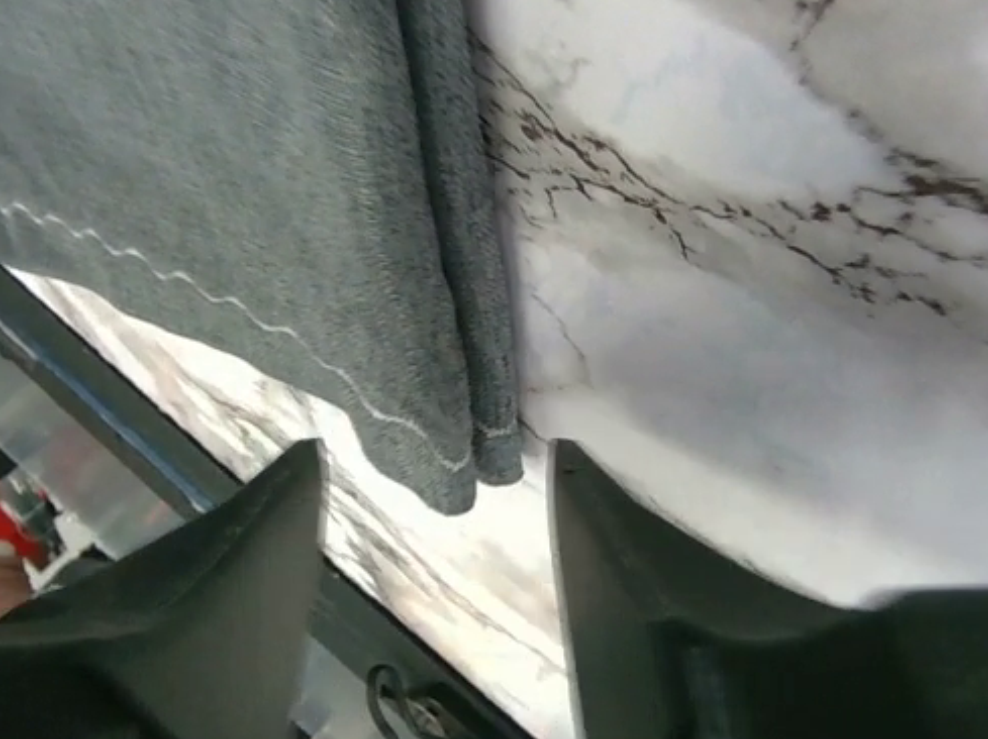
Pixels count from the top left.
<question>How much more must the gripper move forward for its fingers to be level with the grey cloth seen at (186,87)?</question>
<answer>7.3 cm.</answer>
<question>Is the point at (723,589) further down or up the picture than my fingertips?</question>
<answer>Down.</answer>
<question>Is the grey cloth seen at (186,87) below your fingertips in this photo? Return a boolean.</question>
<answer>False.</answer>
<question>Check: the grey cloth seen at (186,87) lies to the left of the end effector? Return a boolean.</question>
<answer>True</answer>
